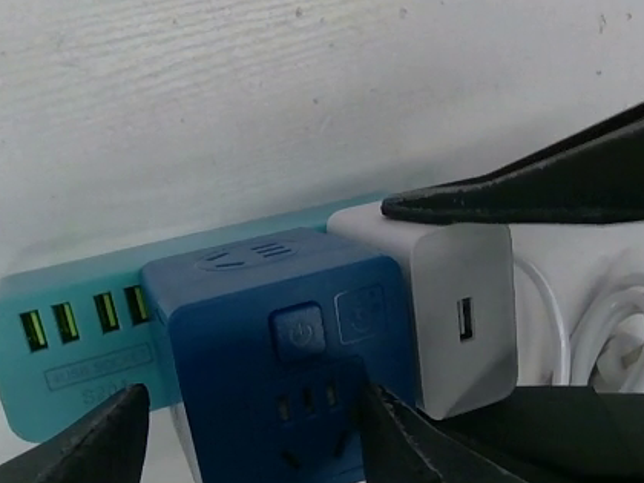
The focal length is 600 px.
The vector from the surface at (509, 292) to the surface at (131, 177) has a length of 5.0 inches.
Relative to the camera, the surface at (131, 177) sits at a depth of 8.0 inches.
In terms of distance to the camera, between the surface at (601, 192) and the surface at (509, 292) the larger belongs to the surface at (509, 292).
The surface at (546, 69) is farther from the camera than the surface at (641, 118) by 5.7 inches.
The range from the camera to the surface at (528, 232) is 10.8 inches.
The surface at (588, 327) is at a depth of 11.7 inches.
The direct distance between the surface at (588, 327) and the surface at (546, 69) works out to 4.9 inches.
